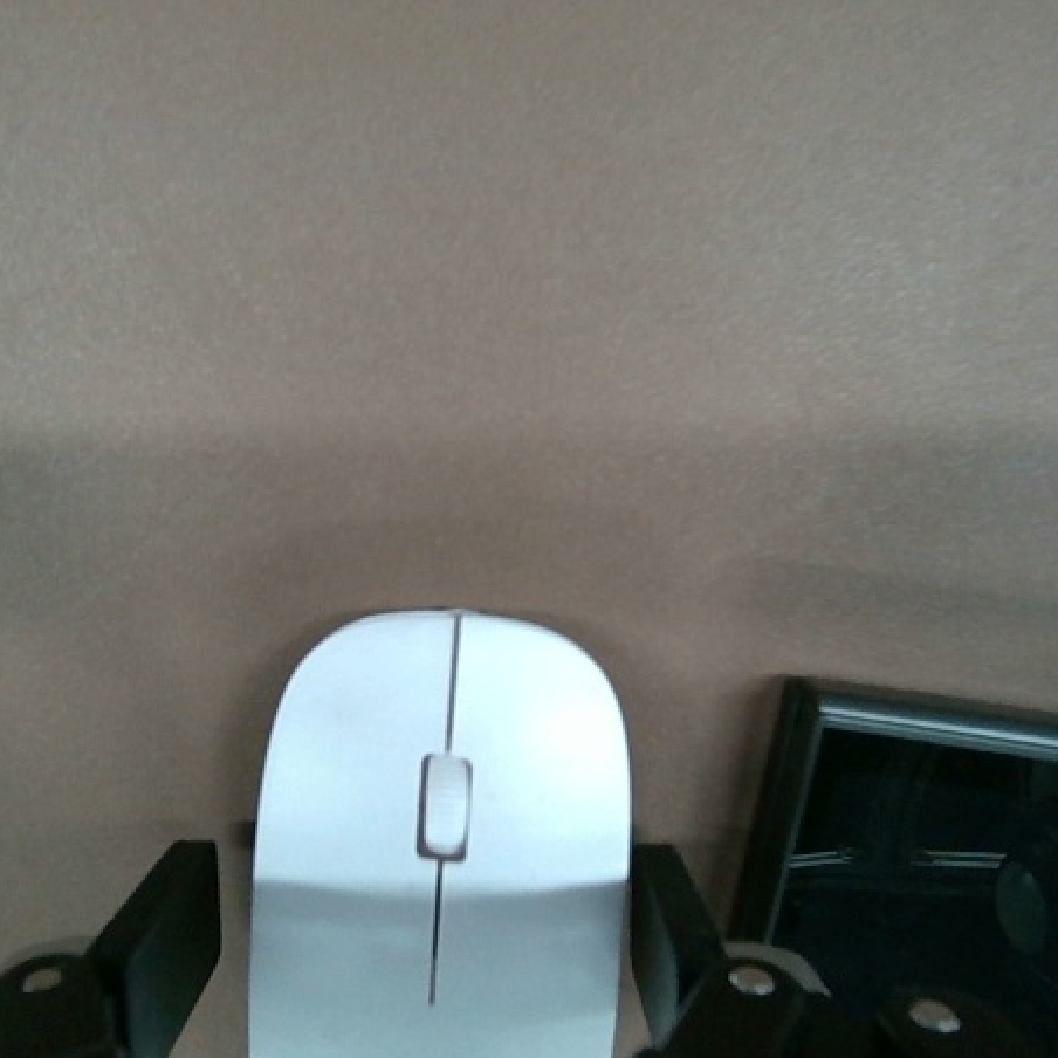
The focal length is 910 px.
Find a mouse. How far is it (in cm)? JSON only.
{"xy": [443, 829], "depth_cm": 13.3}
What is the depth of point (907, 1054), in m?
0.098
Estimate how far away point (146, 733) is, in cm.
15.3
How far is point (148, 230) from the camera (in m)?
0.140
